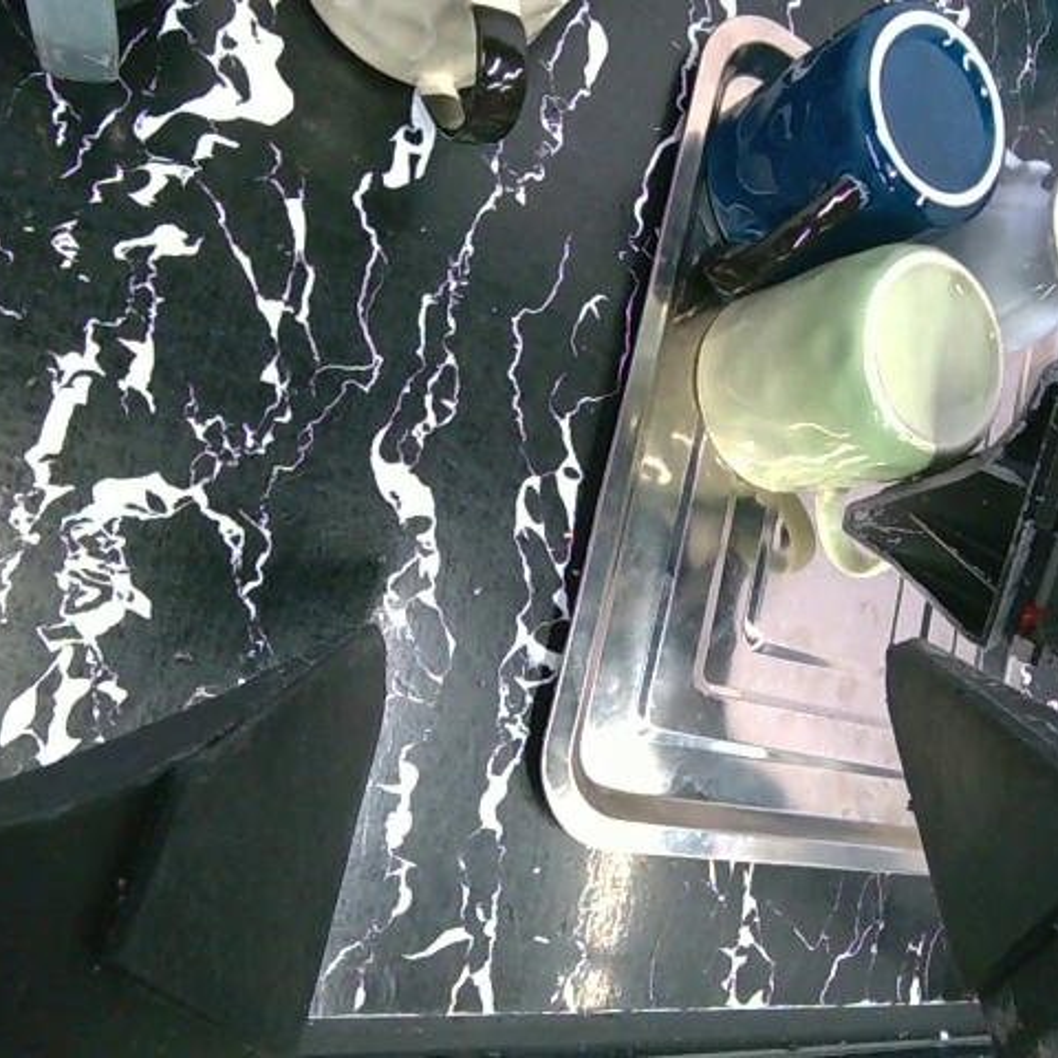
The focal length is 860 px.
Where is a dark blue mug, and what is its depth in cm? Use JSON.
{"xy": [871, 144], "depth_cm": 29.4}
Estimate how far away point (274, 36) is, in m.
0.273
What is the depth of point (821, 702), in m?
0.387
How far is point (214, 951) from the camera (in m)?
0.088
